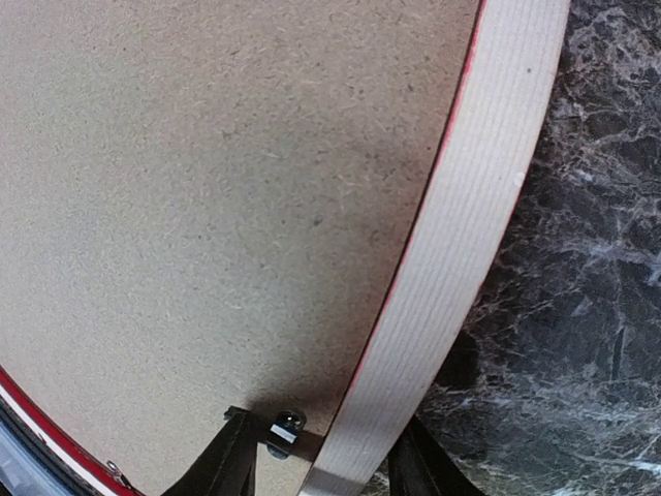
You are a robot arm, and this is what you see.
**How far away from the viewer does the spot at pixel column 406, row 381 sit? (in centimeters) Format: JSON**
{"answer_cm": 7.0}

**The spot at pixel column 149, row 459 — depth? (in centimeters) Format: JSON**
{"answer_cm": 12.7}

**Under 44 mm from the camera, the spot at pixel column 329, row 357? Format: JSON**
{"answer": false}

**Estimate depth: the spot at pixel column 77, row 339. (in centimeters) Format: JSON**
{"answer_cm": 11.9}

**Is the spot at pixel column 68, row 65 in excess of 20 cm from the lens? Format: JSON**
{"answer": false}

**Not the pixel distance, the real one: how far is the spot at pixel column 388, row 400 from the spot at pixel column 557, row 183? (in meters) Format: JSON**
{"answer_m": 0.062}

